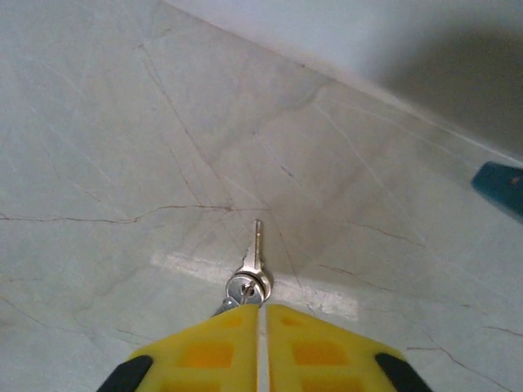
Q: whats the distance gripper tips -> the key near (254, 271)
(in centimeters)
A: 2.0
